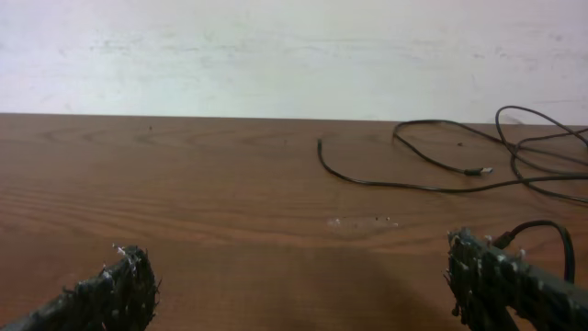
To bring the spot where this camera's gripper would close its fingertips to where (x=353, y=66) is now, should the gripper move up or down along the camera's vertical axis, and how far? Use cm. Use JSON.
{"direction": "up", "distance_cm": 21.8}

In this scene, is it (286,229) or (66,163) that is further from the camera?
(66,163)

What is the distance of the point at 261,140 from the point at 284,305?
1.069 feet

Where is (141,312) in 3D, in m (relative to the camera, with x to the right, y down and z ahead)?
(-0.046, 0.045, 0.090)

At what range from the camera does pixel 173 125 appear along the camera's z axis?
0.598 metres

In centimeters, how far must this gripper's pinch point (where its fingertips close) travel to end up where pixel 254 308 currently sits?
19.5

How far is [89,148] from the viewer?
51.9 centimetres

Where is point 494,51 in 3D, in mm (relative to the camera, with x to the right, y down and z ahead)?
(361, -199, 524)

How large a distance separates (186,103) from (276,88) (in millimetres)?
193

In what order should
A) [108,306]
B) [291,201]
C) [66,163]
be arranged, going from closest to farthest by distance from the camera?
[108,306], [291,201], [66,163]

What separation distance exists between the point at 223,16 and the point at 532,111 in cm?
60.9

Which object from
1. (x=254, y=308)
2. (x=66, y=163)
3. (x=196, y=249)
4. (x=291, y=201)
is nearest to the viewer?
(x=254, y=308)

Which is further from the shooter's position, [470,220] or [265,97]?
[265,97]

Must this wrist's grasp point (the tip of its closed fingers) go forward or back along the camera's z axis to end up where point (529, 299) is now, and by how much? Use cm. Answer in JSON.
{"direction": "back", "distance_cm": 3.3}

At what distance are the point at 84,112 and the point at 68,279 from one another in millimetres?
490

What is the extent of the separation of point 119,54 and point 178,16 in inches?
5.89

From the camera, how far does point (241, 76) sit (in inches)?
23.04

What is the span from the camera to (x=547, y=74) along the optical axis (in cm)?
53.5

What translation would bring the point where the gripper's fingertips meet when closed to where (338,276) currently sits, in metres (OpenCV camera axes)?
(0.046, 0.074, 0.195)

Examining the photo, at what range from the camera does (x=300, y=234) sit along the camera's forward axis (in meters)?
0.338

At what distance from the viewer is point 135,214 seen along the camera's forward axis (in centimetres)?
37.0

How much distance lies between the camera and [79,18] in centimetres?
55.8

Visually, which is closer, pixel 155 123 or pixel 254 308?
pixel 254 308

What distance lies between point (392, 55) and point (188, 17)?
37.9 cm

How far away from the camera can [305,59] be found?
558 millimetres

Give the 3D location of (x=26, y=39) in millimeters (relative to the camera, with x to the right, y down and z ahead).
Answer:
(-525, -246, 586)

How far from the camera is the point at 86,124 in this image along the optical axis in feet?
1.994
